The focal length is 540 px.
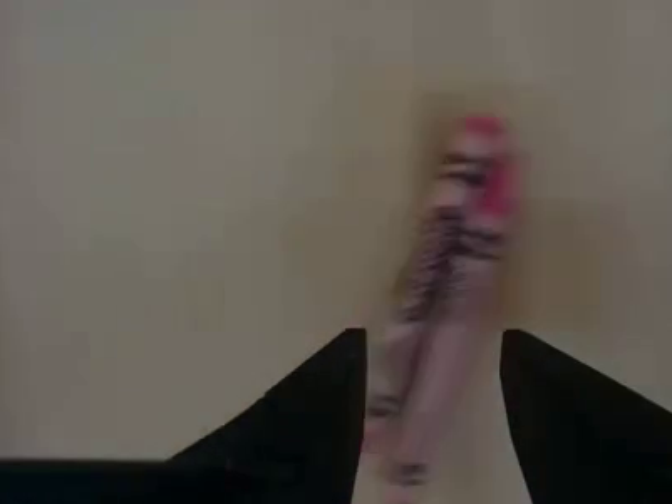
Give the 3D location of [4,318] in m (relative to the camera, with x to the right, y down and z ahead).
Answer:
(-0.083, 0.017, 0.145)

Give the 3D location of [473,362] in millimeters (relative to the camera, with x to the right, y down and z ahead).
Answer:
(35, 28, 133)

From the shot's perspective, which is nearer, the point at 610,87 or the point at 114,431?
the point at 610,87

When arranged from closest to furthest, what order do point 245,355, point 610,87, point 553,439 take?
point 553,439 < point 610,87 < point 245,355

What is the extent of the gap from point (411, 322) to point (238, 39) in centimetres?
7.6

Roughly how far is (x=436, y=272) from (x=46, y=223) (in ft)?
0.312

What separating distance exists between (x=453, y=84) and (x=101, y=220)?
90mm

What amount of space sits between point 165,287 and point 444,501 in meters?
0.091

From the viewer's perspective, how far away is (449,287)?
0.401 feet

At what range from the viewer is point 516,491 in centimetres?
13.8

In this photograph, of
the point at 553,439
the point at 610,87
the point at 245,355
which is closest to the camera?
the point at 553,439

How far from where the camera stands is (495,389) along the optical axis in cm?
13.3

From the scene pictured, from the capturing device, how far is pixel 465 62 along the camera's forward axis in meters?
0.120

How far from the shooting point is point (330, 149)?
0.127m

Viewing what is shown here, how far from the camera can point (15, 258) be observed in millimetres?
141

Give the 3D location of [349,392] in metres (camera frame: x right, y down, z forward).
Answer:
(0.002, 0.021, 0.080)

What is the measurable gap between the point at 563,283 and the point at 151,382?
0.107m

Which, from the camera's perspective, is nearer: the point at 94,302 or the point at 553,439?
the point at 553,439

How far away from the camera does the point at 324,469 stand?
6.6cm

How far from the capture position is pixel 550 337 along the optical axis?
129 mm

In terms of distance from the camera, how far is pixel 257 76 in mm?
126

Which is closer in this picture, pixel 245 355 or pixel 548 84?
pixel 548 84
